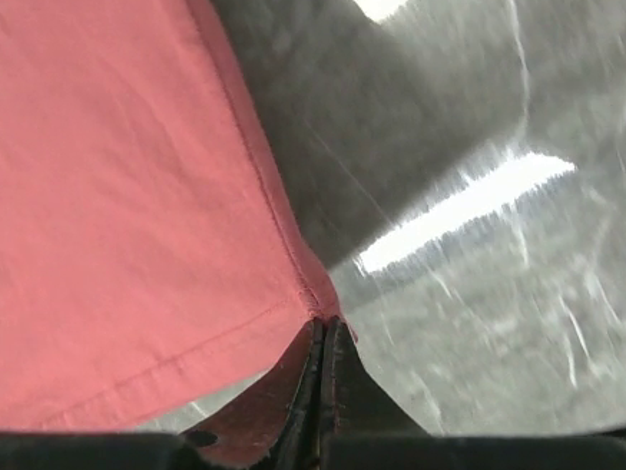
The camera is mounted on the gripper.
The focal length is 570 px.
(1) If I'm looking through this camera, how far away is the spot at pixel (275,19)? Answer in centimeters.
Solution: about 20.0 centimeters
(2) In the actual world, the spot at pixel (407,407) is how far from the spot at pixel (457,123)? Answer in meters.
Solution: about 0.141 meters
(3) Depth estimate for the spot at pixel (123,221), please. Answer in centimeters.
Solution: about 28.0 centimeters
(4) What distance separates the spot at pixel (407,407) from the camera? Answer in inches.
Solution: about 10.3 inches
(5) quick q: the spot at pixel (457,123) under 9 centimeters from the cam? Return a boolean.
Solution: false
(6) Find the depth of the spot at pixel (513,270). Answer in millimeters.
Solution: about 200 millimeters
